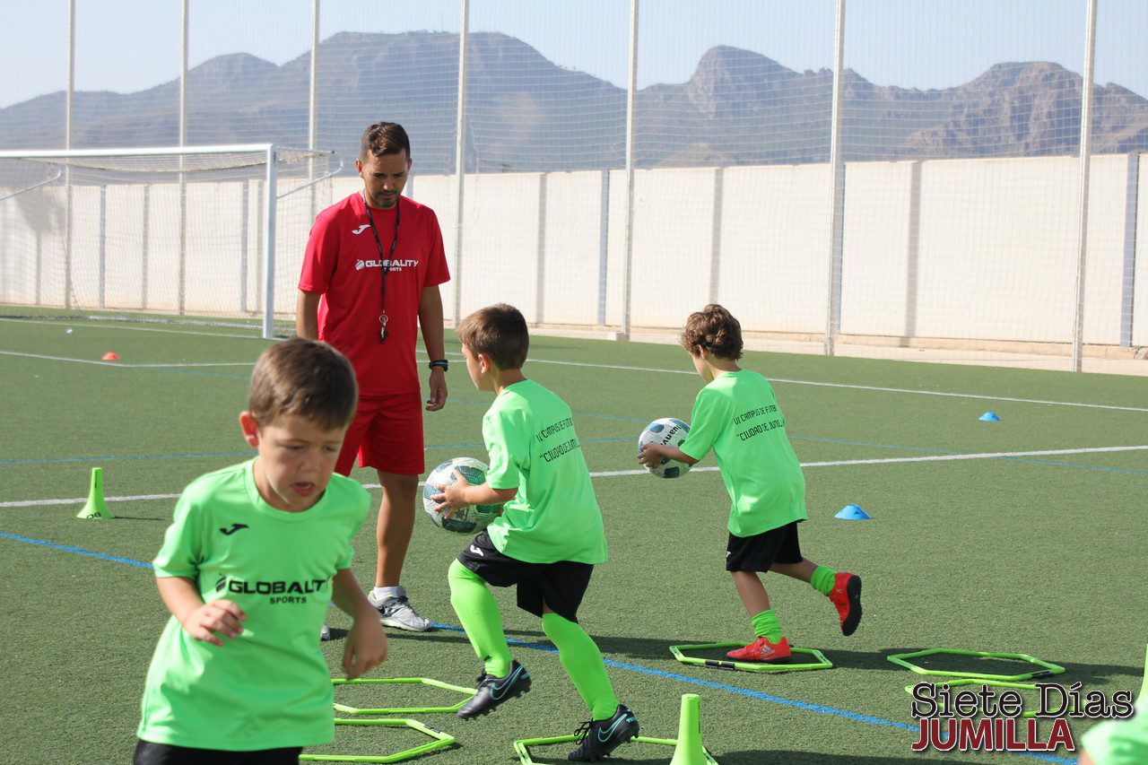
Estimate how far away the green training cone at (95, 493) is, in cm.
756.2
